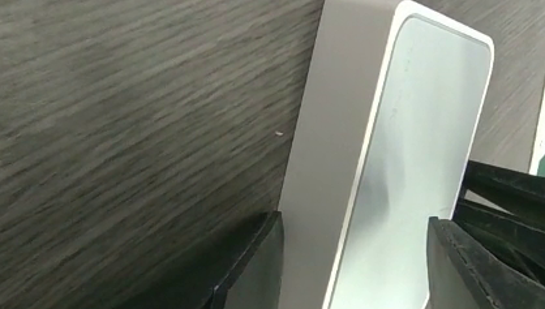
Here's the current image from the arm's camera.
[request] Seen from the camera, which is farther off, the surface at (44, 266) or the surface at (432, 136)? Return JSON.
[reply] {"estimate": "surface at (432, 136)"}
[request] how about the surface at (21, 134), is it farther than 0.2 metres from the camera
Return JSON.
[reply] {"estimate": false}
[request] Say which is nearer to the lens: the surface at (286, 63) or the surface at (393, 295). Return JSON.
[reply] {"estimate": "surface at (286, 63)"}
